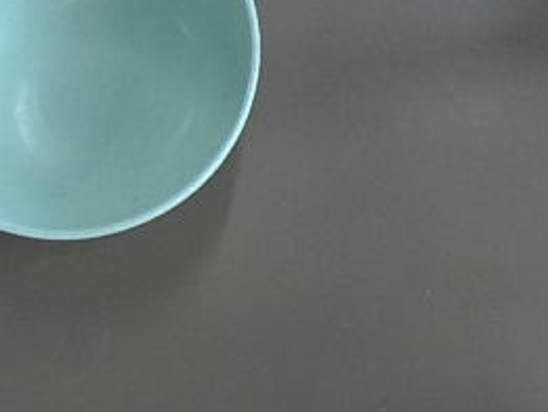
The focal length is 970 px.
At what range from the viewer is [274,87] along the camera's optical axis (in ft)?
1.326

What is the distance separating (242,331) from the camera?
0.390 metres

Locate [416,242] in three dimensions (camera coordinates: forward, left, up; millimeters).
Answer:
(390, -58, -15)

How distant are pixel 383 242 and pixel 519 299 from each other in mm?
60

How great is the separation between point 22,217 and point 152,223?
59mm

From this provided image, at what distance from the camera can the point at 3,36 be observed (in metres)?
0.398

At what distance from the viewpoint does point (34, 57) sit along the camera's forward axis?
40.2 centimetres

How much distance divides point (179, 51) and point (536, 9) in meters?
0.148

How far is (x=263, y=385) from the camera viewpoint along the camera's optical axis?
1.265 feet

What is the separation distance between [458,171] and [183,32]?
12.3cm

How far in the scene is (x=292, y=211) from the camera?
0.396 meters

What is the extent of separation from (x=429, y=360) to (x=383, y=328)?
0.022 meters

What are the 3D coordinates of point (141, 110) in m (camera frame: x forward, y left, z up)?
(0.399, 0.052, 0.038)

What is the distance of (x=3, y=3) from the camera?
0.394 metres

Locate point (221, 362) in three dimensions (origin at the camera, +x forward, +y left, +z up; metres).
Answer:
(0.388, 0.021, -0.062)

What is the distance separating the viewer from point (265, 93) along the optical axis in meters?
0.404

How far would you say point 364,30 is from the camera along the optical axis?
405 millimetres

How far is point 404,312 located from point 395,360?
20mm
